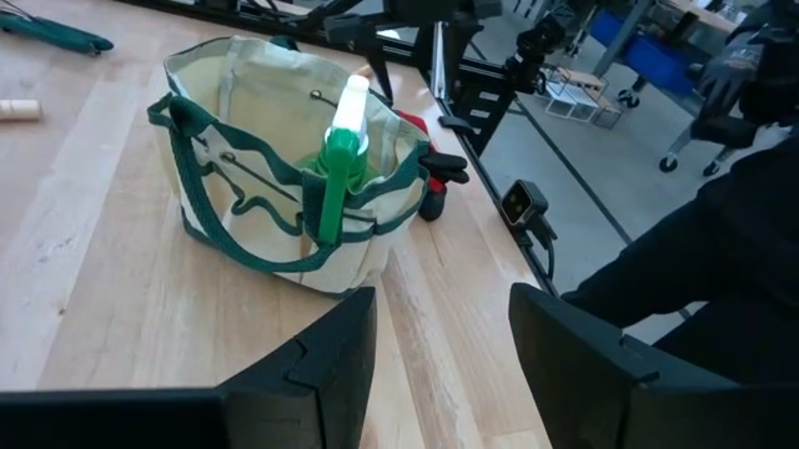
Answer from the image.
For the next grasp on the green spray bottle located at <337, 162>, shift left or shift right?
Options: left | right
left
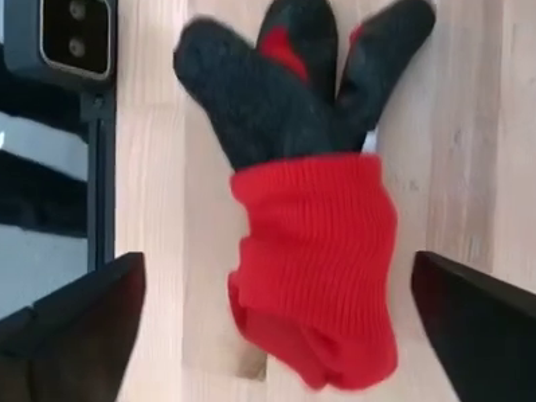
For the next grasp on the red-and-black gloves located at <313, 246>, shift left or shift right?
Options: right | left
right
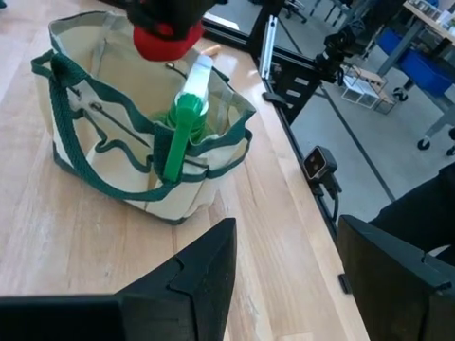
For the next grasp on the green spray bottle located at <181, 128>, shift left or shift right?
Options: right | left
left
